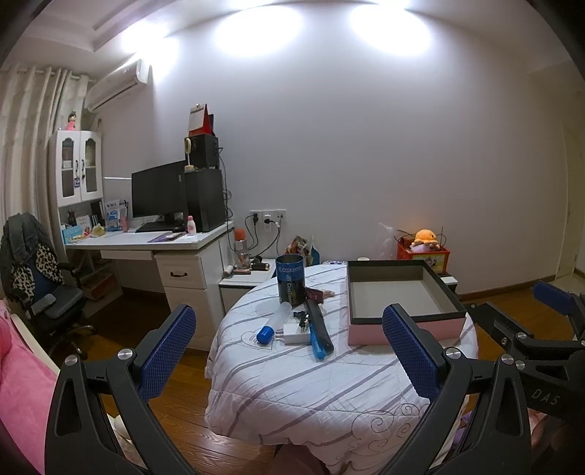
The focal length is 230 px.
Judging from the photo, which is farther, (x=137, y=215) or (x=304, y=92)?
(x=137, y=215)

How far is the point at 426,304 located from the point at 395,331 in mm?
471

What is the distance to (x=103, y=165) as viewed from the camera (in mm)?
1640

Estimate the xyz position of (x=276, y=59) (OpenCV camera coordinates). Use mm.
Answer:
(-79, -1298, 1229)

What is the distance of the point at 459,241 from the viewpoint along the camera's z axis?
4.475 feet

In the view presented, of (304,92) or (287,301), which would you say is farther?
(304,92)

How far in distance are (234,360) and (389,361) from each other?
0.869ft

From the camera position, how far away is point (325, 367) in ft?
1.052

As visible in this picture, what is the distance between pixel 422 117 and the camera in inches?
47.10

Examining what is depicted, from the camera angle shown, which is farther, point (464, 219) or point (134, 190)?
point (134, 190)

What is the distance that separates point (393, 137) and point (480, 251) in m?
1.175

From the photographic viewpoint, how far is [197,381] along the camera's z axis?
1.023m

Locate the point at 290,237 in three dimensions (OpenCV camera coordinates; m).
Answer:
(0.022, -0.019, 1.552)

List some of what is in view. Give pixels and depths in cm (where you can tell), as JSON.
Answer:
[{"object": "blue can", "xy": [290, 279], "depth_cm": 50.2}, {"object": "white adapter", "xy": [293, 332], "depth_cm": 39.5}, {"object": "round table", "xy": [329, 387], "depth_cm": 27.8}, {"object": "blue-capped tube", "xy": [274, 323]}]

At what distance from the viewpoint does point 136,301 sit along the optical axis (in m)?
1.825

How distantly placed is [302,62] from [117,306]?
2685 millimetres

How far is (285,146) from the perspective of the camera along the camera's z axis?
54.92 inches

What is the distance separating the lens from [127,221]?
1688mm
